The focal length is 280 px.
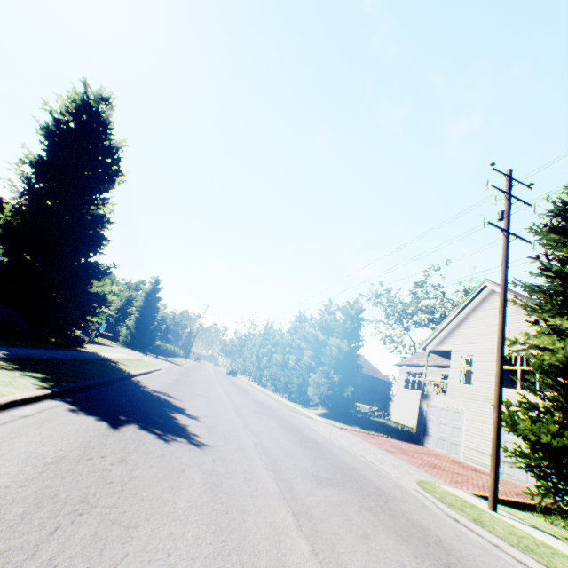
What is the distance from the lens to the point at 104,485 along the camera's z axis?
3.10m

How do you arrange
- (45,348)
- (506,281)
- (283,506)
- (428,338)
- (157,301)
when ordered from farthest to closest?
1. (157,301)
2. (428,338)
3. (45,348)
4. (506,281)
5. (283,506)

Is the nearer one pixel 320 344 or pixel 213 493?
pixel 213 493

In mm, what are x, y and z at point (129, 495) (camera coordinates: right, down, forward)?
(-1658, 2267, 3041)

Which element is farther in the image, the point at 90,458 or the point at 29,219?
the point at 29,219

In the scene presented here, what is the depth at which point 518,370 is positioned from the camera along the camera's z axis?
50.3 feet

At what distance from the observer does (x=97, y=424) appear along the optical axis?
193 inches

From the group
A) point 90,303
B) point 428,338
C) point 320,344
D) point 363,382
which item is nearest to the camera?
point 90,303

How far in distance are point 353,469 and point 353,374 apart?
16.9 meters

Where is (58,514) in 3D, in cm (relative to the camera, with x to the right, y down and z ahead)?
(-193, 197, 242)

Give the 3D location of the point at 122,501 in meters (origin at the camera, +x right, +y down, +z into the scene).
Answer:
(-1.64, 2.22, 2.89)

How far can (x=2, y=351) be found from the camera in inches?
315

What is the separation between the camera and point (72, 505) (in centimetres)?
259

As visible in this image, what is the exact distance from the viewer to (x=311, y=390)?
79.8 feet

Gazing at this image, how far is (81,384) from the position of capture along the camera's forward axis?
274 inches

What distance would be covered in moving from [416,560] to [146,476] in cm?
364

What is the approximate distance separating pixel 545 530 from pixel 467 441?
1025 centimetres

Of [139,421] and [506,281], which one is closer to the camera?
[139,421]

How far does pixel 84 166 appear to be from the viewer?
50.2 ft

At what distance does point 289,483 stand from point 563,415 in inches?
379

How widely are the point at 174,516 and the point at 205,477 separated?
126 centimetres

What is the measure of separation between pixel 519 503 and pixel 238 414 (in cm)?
1045

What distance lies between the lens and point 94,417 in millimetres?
5234
